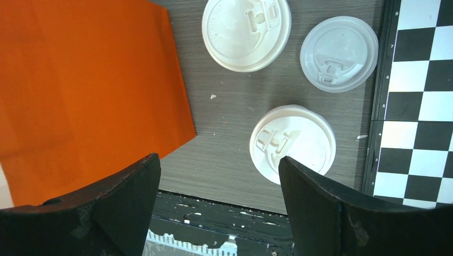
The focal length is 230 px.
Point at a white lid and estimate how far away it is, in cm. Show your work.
Location: (245, 25)
Opposite edges: (203, 36), (288, 36)
Size in pixels = 288 - 203 = 85 px
Real size ≈ 8.6 cm
Depth = focal length * real size / size in pixels = 230 * 8.6 / 85 = 23.3 cm
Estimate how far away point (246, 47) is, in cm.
22.7
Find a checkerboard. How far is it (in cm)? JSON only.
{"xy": [411, 180], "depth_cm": 30.1}
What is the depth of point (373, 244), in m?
0.058
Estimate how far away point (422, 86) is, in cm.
27.1
